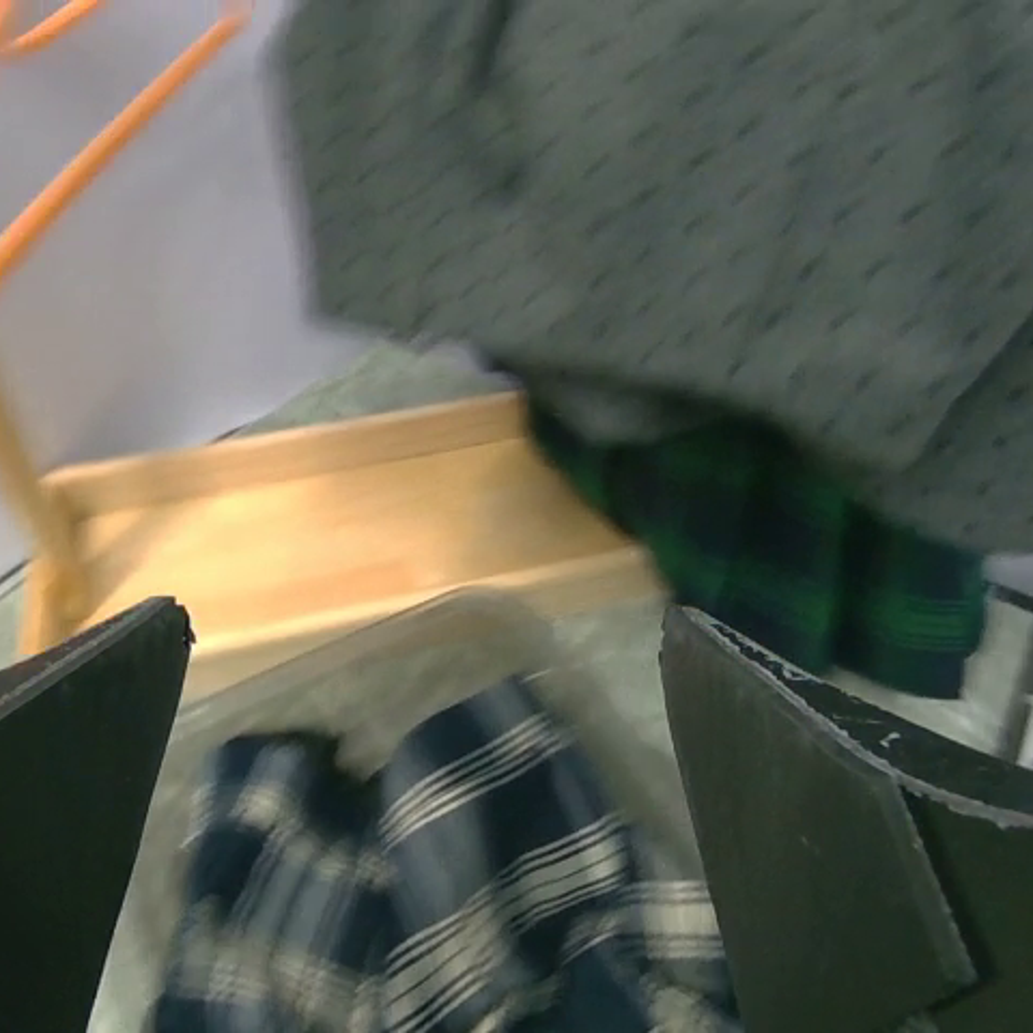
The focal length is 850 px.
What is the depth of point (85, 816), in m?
0.110
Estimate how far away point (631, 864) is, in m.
0.463
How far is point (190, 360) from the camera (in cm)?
81.1
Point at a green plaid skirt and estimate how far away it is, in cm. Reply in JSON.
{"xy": [756, 539], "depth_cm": 56.5}
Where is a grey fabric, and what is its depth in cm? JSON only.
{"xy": [810, 216], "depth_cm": 30.6}
